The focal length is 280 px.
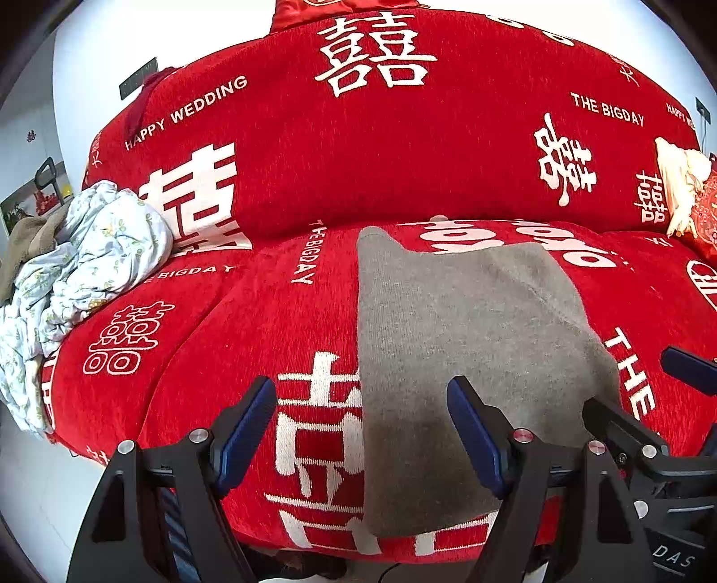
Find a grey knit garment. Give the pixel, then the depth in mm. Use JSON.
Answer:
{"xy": [466, 350], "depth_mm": 172}

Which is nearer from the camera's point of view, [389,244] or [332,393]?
[332,393]

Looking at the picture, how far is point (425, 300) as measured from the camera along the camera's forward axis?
211 mm

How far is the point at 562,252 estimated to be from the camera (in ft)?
1.201

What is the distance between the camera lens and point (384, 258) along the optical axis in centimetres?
26.0

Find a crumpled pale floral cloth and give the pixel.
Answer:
(81, 260)

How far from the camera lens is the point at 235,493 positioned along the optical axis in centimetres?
18.0

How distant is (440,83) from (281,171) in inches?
15.03

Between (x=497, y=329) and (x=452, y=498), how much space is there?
0.119 m

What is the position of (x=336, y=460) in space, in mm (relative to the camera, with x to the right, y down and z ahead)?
(-19, 119, 189)

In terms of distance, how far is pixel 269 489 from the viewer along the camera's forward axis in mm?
182

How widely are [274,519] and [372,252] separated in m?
0.265

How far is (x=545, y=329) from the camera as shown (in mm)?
171

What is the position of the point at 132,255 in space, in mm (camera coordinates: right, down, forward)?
(-525, -116, 469)

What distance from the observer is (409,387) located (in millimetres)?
159

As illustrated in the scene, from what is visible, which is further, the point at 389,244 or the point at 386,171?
the point at 386,171

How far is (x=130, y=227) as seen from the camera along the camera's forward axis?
47.0cm

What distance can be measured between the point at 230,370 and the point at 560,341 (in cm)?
30.1

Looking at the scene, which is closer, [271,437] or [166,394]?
[271,437]

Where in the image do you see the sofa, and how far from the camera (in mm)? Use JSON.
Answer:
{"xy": [278, 171], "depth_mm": 510}
